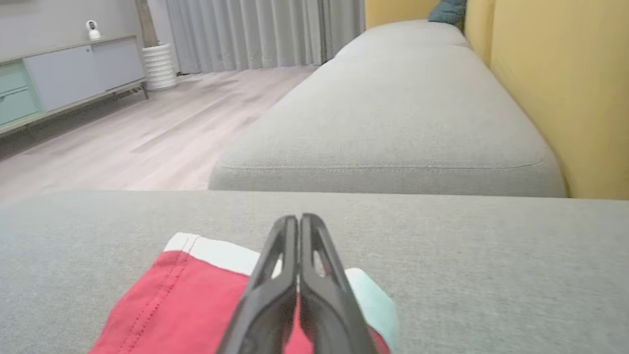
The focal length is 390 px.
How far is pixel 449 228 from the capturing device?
332mm

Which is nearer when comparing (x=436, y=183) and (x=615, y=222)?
(x=615, y=222)

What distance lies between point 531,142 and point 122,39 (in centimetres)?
300.1

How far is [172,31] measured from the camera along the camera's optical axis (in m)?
4.01

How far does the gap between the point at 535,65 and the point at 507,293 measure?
695 millimetres

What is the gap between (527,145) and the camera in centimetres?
59.9

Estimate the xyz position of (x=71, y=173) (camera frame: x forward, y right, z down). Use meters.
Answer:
(1.715, -1.105, -0.019)

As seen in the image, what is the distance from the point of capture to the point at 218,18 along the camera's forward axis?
3.85 metres

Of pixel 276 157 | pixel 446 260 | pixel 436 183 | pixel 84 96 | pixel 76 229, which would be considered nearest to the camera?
pixel 446 260

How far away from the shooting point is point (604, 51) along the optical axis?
49.1cm

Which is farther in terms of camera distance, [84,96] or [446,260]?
[84,96]

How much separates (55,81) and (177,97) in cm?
89.0

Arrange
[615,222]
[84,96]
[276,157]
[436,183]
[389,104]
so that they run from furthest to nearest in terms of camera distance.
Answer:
[84,96] → [389,104] → [276,157] → [436,183] → [615,222]

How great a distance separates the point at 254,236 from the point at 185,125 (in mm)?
2034

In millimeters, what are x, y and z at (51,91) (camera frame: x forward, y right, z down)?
(2272, -1584, -517)

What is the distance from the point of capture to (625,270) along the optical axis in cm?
26.2

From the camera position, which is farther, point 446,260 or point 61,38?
point 61,38

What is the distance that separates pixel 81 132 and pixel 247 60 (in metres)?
1.99

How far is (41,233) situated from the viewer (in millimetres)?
411

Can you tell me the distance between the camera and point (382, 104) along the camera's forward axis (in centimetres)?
75.6

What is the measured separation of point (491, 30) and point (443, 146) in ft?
3.59

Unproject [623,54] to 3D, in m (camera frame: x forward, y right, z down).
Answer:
(0.452, 0.348, -0.138)

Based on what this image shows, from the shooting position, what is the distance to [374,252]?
0.31m
